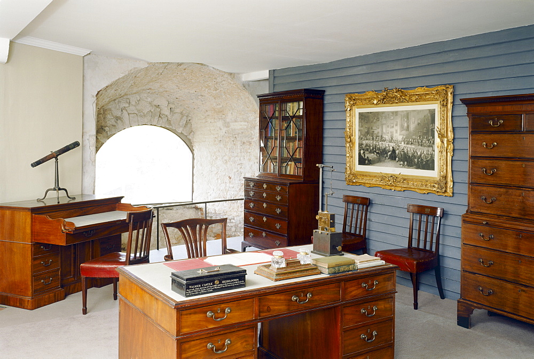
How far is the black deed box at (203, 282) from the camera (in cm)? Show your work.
Edge pixels: (171, 285), (246, 274)
Real span ≈ 36.1 cm
Span in pixels = √((246 − 171)² + (285 − 274)²) = 76 px
Focal length ≈ 440 px
Distance = focal length × real span ÷ span in pixels = 440 × 36.1 ÷ 76 = 209.0 cm
